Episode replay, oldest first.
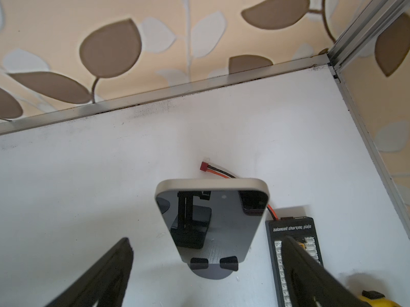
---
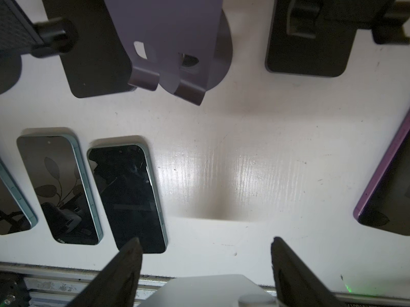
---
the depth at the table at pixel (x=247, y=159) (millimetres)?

192

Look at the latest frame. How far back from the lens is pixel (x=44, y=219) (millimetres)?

247

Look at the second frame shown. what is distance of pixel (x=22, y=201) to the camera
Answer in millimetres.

235

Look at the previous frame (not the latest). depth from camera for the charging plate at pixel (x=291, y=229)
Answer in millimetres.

253

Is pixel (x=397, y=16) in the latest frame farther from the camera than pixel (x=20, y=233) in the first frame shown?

no

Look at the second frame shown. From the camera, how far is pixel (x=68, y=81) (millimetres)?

178

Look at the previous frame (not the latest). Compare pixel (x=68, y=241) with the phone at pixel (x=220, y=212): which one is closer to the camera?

phone at pixel (x=220, y=212)

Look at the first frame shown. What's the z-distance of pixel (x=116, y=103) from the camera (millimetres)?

335

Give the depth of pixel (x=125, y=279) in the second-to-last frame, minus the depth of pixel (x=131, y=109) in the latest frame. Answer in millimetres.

-96

